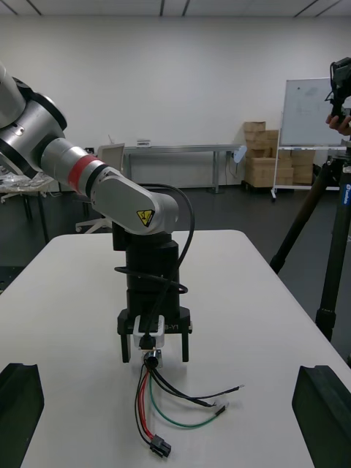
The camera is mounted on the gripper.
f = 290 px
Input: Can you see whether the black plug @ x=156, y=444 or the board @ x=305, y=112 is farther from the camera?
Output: The board.
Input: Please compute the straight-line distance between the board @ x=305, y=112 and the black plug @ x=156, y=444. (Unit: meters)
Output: 4.883 meters.
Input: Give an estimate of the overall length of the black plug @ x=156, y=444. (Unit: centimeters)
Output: 2.7 centimeters.
